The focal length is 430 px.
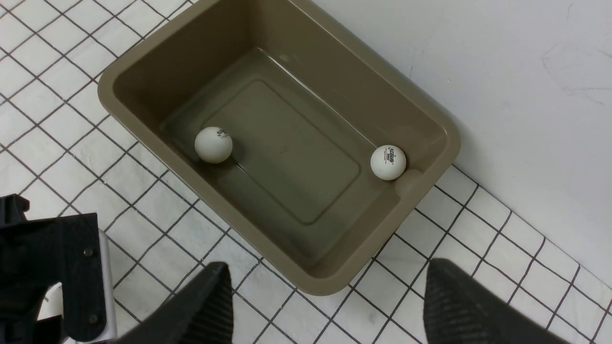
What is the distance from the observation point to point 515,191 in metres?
0.49

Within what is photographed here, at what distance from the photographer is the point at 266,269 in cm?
45.6

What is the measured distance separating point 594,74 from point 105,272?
377 mm

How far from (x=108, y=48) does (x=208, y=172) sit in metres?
0.20

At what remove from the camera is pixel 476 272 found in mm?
485

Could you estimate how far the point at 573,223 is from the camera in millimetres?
459

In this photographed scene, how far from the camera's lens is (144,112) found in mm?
465

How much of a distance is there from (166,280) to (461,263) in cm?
31.8

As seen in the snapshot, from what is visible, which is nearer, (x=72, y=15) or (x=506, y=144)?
(x=506, y=144)

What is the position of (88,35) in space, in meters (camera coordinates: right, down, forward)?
(-0.273, -0.174, 0.525)

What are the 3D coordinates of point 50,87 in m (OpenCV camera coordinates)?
(-0.302, -0.105, 0.496)

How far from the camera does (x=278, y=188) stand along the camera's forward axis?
0.49 m

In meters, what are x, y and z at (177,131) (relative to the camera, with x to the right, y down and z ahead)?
(-0.158, -0.056, 0.497)

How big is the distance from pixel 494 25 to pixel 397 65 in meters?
0.13

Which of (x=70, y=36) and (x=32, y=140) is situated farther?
(x=70, y=36)

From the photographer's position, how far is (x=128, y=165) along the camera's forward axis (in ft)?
1.56

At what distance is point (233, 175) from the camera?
487 millimetres

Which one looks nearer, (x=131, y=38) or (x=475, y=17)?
(x=475, y=17)

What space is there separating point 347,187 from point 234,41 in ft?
0.72

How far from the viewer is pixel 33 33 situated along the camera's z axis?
0.52 m

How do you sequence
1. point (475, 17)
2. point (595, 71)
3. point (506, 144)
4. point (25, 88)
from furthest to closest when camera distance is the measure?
point (25, 88)
point (506, 144)
point (475, 17)
point (595, 71)

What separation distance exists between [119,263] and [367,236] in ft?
0.82

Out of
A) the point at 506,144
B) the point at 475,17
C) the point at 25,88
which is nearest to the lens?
the point at 475,17
